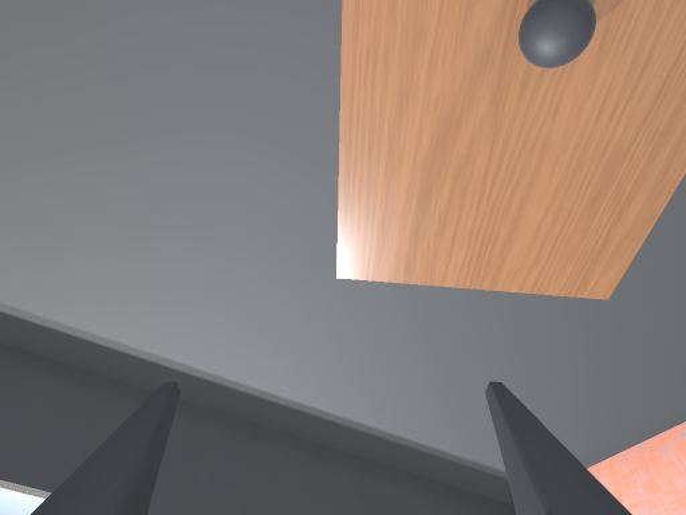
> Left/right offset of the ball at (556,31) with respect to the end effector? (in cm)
Around 12.0 cm to the right.
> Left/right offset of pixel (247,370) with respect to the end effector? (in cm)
Around 11.4 cm to the left.
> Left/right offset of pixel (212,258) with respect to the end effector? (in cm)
Around 12.1 cm to the left.
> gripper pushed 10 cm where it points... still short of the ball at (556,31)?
yes
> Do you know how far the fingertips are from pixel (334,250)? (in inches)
About 10.1 in.
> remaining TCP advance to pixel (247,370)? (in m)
Approx. 0.239 m.
